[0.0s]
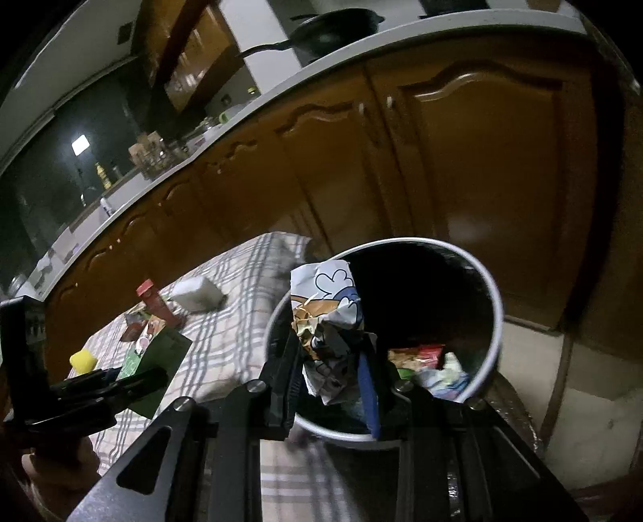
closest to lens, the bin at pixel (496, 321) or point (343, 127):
the bin at pixel (496, 321)
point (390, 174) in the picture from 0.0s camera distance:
557 millimeters
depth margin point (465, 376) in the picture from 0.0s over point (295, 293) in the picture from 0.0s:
90 millimeters
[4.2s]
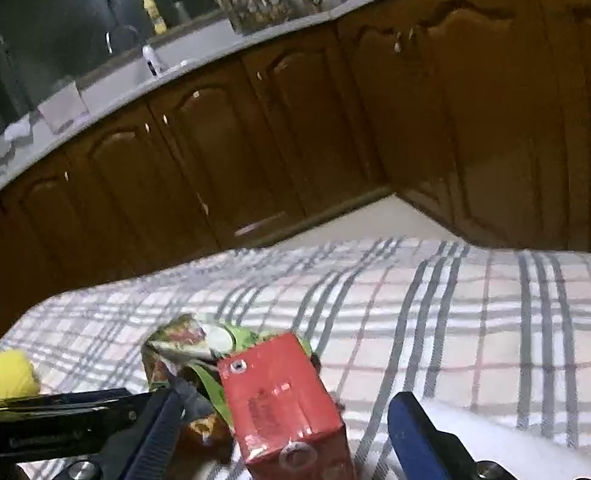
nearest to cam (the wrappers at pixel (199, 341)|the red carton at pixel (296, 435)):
the red carton
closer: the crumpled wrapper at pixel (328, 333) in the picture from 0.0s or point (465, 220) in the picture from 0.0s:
the crumpled wrapper at pixel (328, 333) in the picture from 0.0s
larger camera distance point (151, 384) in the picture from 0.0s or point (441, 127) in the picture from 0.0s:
point (441, 127) in the picture from 0.0s
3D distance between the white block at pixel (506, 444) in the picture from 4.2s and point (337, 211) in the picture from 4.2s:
1394 millimeters
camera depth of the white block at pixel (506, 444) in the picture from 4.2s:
94 millimeters
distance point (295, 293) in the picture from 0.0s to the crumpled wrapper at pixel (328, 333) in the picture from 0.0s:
29 millimeters
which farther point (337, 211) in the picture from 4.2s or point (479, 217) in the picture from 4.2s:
point (337, 211) in the picture from 4.2s
